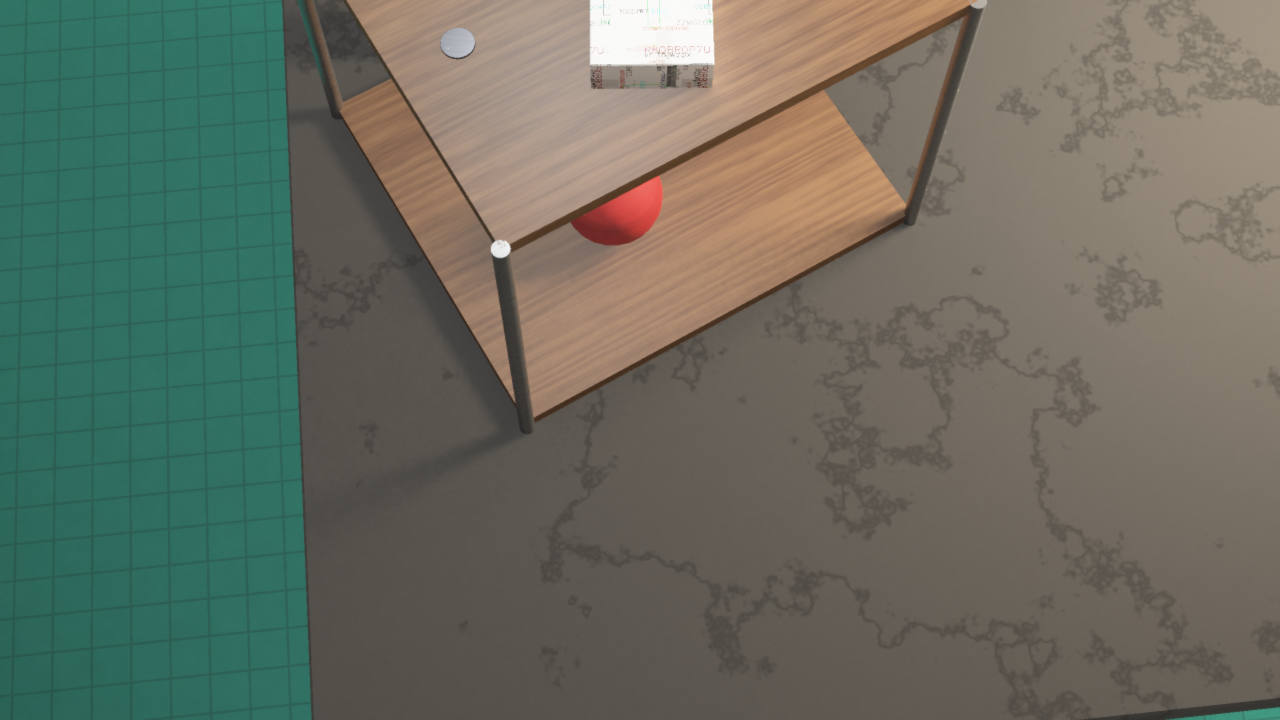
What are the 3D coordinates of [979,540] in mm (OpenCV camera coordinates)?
(251, 133, 1360)

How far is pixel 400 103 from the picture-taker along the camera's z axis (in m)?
1.483

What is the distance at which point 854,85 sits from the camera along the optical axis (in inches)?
59.29

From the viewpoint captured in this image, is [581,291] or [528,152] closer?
[528,152]

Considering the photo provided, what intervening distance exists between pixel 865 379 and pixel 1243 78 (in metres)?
0.418

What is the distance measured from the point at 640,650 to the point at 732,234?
33.6 cm

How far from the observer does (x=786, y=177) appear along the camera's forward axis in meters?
1.460

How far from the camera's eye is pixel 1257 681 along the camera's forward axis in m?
1.321

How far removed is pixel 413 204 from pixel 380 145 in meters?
0.060

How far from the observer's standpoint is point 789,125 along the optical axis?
4.847 ft

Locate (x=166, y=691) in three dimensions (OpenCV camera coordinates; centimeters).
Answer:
(-56.7, 39.7, 220.6)

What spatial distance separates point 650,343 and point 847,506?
0.635 feet

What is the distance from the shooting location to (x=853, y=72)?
1.163 meters

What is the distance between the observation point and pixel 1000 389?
55.32 inches

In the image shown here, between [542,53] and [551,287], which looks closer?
[542,53]

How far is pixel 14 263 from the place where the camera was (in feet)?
7.936

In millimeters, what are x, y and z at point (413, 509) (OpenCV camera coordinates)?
(-168, 111, 1367)

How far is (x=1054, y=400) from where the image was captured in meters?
1.402

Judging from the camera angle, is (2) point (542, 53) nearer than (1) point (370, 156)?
Yes

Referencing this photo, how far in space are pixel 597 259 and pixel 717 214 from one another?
0.102 metres

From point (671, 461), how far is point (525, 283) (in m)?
0.181
